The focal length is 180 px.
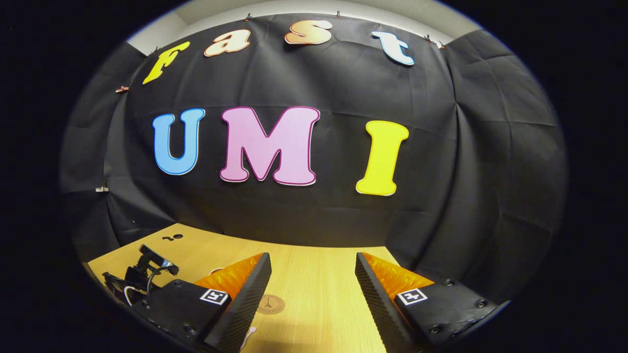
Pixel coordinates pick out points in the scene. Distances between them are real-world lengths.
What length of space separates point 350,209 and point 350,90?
0.515m

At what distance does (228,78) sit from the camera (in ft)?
1.720

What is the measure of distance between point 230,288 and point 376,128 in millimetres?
639

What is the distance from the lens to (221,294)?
0.060 meters

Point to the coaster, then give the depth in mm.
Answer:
(270, 304), 315 mm

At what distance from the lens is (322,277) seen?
17.92 inches

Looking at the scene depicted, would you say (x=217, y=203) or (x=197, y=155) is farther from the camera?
(x=217, y=203)

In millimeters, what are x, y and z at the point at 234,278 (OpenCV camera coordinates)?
(-53, 79, 88)

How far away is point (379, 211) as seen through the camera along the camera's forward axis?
0.627 m

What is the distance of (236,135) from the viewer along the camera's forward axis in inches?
21.68

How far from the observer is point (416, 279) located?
7.8cm

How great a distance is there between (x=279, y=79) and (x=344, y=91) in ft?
0.829

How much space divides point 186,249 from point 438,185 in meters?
1.122

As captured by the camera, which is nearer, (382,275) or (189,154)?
(382,275)

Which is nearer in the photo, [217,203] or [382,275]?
[382,275]

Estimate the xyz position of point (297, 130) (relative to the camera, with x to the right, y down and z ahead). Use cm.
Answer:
(-5.7, -17.7, 56.7)

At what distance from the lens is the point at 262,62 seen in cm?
53.2

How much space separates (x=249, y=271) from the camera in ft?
0.329
